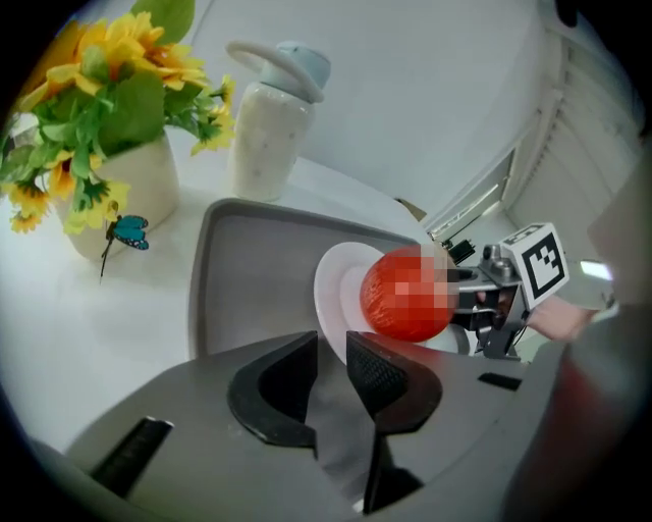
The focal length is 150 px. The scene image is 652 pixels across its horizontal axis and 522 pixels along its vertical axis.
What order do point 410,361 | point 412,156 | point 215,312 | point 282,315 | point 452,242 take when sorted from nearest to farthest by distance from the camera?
point 410,361 → point 215,312 → point 282,315 → point 412,156 → point 452,242

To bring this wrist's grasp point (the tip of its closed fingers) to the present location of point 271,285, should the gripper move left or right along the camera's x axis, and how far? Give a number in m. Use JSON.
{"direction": "left", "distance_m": 0.055}

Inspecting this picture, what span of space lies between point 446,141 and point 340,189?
791 millimetres

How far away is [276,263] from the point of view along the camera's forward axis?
0.133 m

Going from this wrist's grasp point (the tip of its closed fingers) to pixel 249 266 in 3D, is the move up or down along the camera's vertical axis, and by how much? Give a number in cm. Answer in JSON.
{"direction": "up", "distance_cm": 4.9}

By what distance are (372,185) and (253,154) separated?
70.7 cm

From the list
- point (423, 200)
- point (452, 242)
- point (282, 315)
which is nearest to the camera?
point (282, 315)

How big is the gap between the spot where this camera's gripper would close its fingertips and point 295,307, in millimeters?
40

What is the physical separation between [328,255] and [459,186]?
1620 millimetres

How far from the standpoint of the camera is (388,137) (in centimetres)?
49.4

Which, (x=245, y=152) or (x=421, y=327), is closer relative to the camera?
(x=421, y=327)

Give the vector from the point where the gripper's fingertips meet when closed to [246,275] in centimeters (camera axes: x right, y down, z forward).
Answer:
(-7.3, -4.2, 0.3)

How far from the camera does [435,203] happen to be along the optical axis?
1.162 meters

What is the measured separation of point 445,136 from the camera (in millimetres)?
541

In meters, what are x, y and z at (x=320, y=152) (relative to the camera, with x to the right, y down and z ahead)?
(-0.030, -0.382, 0.473)

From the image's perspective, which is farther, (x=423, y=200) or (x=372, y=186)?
(x=423, y=200)

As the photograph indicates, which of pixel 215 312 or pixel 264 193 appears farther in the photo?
pixel 264 193

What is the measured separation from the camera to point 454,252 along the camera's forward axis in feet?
11.184

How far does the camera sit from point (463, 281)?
0.468 ft

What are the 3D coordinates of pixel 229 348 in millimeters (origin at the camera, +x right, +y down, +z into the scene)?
(-64, 56, 82)

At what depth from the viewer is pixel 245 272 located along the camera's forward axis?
0.113 m

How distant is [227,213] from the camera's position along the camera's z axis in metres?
0.125

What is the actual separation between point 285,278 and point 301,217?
0.248 ft

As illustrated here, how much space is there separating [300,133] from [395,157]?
665 millimetres

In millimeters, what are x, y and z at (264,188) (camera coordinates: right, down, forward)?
(-78, -89, 169)

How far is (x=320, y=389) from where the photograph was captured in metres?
0.092

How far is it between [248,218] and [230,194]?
0.220 ft
